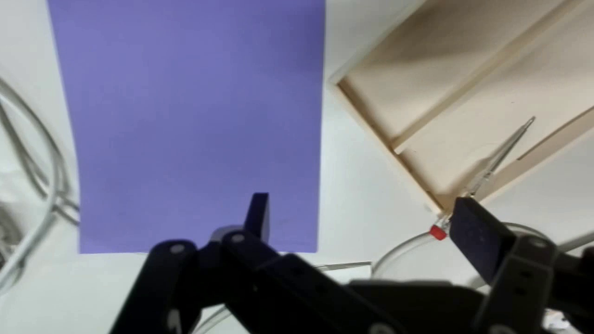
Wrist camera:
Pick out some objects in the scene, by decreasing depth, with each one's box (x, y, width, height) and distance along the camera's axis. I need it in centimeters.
1. white cable: [0, 78, 79, 147]; 37.1 cm
2. white cable: [372, 223, 177, 55]; 37.1 cm
3. purple paper sheet: [49, 0, 276, 253]; 33.9 cm
4. wooden tray: [332, 0, 262, 215]; 31.3 cm
5. clear screwdriver: [431, 116, 105, 124]; 31.1 cm

